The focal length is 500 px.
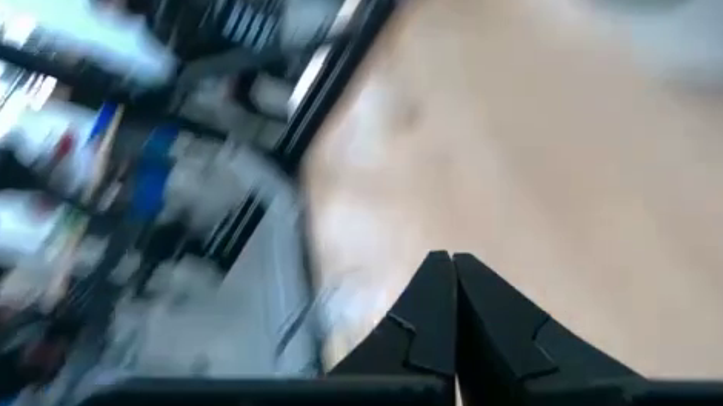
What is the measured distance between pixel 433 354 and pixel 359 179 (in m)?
0.512

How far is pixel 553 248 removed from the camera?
0.308 meters

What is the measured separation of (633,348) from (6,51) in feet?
2.328

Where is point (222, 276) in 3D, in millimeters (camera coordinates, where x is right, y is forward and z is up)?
(-241, 903, -127)

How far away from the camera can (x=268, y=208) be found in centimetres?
82.6

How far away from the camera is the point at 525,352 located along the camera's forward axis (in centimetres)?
6.3

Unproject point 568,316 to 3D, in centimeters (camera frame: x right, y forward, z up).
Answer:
(12.2, 28.5, -6.7)

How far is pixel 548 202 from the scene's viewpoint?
0.323 meters

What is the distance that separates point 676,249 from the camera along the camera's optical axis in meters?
0.240

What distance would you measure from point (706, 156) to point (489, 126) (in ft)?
0.589

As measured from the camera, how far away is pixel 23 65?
0.625 meters

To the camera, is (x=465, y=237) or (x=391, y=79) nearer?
(x=465, y=237)

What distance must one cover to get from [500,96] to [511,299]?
346mm

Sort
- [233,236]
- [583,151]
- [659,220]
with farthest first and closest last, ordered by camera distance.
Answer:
[233,236] > [583,151] > [659,220]

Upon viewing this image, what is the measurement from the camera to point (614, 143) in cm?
29.0

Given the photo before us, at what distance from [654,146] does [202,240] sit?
2.492 ft

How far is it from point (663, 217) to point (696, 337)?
0.207 feet

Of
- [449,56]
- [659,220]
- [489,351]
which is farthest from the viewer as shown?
[449,56]

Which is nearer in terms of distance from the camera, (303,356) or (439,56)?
(439,56)

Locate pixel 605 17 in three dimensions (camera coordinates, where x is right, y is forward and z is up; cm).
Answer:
(16.7, 32.4, 12.7)

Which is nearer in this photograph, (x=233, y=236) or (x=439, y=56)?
(x=439, y=56)

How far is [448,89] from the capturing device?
0.467 metres

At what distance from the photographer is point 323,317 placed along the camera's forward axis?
0.547 meters
